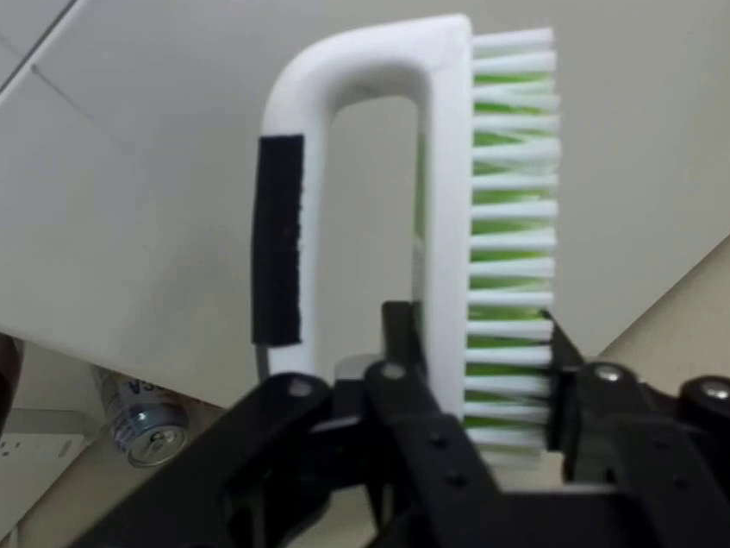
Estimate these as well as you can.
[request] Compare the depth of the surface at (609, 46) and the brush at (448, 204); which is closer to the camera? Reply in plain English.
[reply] Of the surface at (609, 46) and the brush at (448, 204), nearest the camera position is the brush at (448, 204).
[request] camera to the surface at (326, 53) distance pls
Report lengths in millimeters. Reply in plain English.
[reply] Relative to the camera, the surface at (326, 53) sits at a depth of 135 mm.
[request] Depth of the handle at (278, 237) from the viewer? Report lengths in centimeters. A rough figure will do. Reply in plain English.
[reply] From the viewpoint of this photo, the handle at (278, 237) is 14 cm away.
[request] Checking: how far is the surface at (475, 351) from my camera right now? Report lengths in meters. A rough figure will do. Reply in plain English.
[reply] From where the picture was taken, the surface at (475, 351) is about 0.14 m away.
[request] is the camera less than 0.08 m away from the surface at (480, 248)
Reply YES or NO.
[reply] NO.
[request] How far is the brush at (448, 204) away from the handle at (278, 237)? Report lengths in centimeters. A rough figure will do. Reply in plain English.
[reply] Going straight from the brush at (448, 204) to the handle at (278, 237) covers 4 cm.
